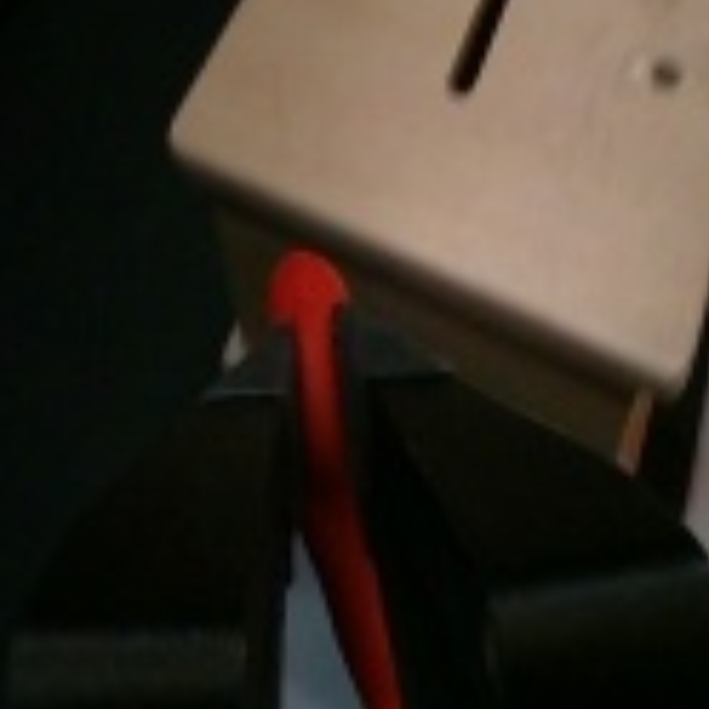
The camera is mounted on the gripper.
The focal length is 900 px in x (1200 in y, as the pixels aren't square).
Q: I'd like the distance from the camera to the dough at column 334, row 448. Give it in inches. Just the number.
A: 5.3
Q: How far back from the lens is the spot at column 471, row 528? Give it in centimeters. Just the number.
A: 8.4
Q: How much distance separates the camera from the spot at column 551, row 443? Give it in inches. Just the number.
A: 3.8
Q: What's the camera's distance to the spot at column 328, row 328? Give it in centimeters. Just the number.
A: 14.4
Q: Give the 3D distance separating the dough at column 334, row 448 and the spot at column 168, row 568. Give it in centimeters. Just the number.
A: 5.7
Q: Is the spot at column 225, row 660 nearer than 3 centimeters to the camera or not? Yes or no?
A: No.
